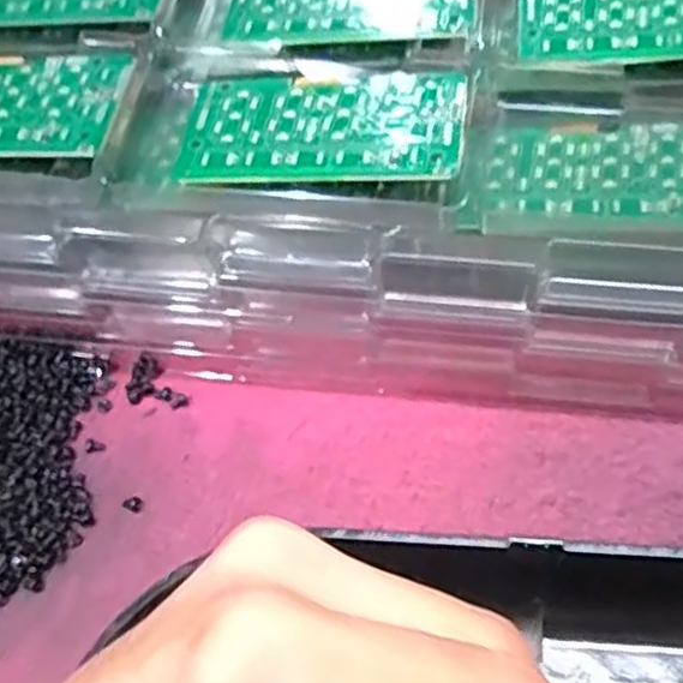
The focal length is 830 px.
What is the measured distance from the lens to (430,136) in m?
0.27

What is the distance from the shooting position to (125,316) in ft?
1.01

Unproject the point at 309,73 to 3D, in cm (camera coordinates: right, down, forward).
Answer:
(-1.1, -9.5, 30.1)

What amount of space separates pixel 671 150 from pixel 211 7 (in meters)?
0.18

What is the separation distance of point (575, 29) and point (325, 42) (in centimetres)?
9.1

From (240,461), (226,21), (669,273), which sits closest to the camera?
(669,273)

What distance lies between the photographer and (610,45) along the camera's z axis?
300mm

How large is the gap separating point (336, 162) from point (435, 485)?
0.11 metres

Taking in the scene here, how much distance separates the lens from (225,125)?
293 mm

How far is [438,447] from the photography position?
29.0 centimetres

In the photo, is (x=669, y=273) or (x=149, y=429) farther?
(x=149, y=429)

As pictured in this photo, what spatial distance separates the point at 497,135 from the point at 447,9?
57 millimetres

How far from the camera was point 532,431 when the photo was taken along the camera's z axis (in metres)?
0.29

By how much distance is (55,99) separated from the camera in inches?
11.70

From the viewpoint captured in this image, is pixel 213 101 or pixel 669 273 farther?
pixel 213 101

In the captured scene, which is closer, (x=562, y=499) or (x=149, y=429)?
(x=562, y=499)

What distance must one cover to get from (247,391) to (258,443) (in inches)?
0.90

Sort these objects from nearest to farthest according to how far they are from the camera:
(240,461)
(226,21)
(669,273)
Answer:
1. (669,273)
2. (240,461)
3. (226,21)

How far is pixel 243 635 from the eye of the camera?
13.0cm

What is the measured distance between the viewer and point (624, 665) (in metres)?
0.24

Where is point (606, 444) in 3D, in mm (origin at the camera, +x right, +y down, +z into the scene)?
(93, 36, 285)

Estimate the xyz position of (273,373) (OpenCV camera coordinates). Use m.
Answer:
(-0.026, 0.012, 0.313)

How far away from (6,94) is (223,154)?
0.08m
